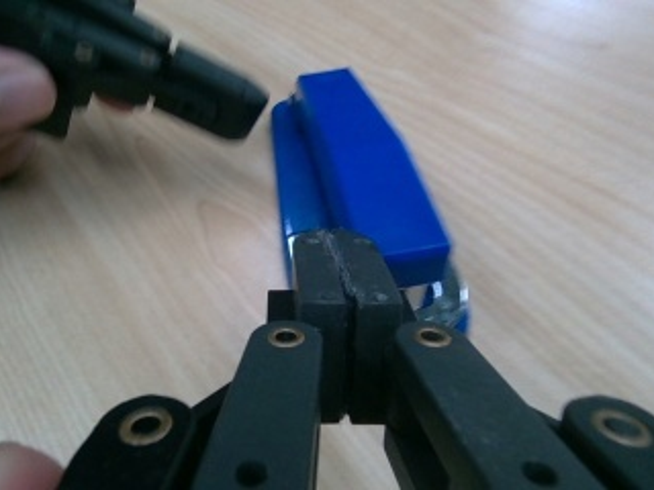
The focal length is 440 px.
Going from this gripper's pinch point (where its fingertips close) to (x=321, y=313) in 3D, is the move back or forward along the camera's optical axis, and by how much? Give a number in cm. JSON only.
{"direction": "back", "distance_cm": 3.4}

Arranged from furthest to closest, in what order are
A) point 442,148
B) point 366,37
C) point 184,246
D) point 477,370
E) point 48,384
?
1. point 366,37
2. point 442,148
3. point 184,246
4. point 48,384
5. point 477,370

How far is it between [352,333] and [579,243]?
130mm

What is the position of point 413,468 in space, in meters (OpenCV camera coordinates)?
(0.013, 0.035, 0.069)

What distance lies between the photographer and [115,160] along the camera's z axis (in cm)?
20.8

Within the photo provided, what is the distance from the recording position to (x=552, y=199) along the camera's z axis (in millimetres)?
185

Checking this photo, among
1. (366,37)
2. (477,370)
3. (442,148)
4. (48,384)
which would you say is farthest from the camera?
(366,37)

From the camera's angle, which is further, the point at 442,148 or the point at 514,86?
the point at 514,86

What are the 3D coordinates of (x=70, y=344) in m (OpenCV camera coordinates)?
(-0.093, 0.036, 0.154)

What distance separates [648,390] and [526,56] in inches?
6.89

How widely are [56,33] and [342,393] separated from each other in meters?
0.14

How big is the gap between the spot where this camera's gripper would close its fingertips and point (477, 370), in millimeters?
52

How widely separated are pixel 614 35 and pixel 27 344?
12.49 inches

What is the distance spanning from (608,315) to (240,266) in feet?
0.43

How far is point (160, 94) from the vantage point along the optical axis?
155 mm

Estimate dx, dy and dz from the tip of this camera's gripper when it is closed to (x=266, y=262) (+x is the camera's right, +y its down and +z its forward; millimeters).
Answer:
(-24, -2, 59)

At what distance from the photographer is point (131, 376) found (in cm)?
14.6

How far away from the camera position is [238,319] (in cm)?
15.8

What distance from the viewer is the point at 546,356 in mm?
148

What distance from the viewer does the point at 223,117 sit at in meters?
0.17

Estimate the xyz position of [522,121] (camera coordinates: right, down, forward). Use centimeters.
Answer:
(9.0, -5.7, 21.2)

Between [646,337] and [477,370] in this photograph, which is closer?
[477,370]

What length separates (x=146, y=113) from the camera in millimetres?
227

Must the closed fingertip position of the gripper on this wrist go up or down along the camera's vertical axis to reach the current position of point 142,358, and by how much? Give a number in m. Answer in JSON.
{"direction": "down", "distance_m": 0.031}

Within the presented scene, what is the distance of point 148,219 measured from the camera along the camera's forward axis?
0.19 meters

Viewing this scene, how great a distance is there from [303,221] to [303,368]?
101mm

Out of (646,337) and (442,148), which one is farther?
(442,148)
